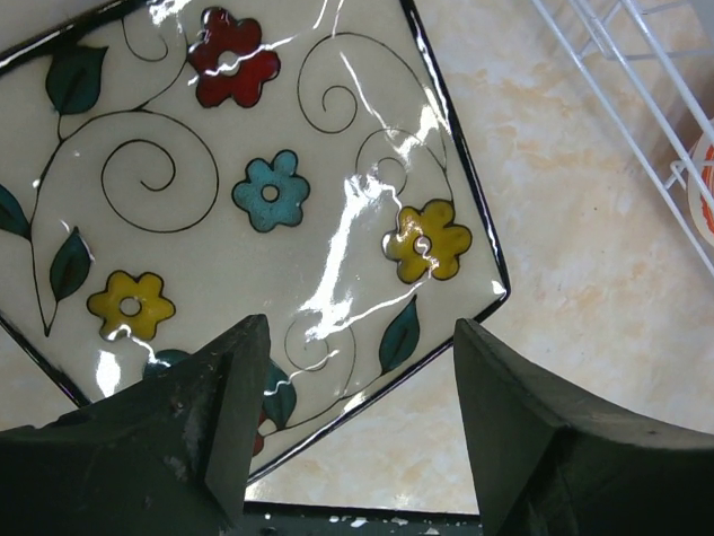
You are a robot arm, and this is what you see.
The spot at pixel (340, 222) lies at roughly 240 mm from the camera.
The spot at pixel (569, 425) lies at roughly 71 mm from the camera.
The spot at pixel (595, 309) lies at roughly 342 mm from the camera.
